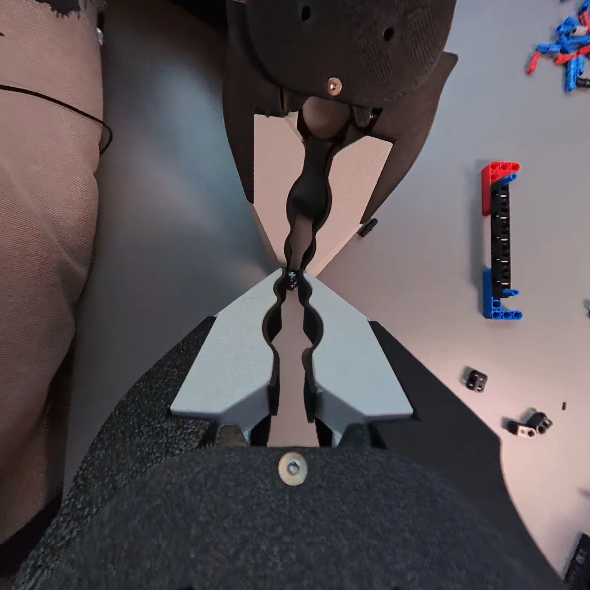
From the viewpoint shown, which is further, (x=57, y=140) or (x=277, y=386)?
(x=57, y=140)

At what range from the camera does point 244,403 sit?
66 millimetres

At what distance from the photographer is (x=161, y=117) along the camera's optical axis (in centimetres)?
18.9

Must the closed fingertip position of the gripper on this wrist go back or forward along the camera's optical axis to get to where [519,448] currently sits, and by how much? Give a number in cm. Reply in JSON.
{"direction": "forward", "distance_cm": 3.5}

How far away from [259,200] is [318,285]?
0.189 ft

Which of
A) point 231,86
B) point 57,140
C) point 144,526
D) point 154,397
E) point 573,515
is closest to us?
point 144,526

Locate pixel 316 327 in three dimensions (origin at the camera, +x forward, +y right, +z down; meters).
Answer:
(0.098, 0.009, 0.013)

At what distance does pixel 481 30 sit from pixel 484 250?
178 millimetres

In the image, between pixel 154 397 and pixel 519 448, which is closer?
pixel 154 397

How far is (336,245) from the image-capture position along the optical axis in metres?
0.146

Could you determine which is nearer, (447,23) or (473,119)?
(447,23)

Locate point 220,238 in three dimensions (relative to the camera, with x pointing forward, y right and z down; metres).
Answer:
(0.187, -0.056, -0.043)

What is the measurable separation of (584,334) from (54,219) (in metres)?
0.372

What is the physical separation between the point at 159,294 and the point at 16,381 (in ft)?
0.279

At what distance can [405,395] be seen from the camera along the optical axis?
0.222 feet

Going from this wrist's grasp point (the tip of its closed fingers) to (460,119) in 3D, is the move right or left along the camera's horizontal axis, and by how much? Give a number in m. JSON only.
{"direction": "right", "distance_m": 0.131}

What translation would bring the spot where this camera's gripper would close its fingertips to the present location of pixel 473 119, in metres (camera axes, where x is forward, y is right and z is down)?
(0.043, 0.141, -0.124)

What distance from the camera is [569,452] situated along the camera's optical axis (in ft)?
0.618

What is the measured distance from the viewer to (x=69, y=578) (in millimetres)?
37

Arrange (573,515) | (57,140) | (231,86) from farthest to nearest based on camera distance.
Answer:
(573,515), (57,140), (231,86)

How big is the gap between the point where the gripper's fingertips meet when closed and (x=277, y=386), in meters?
0.089

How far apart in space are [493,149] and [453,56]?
0.143 m

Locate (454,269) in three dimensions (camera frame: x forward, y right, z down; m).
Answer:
(0.191, 0.123, -0.019)

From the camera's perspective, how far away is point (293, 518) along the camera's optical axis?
1.70 inches

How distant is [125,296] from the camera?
0.183 metres

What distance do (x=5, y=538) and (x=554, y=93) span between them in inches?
21.20

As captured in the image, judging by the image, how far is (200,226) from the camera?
18.7 centimetres
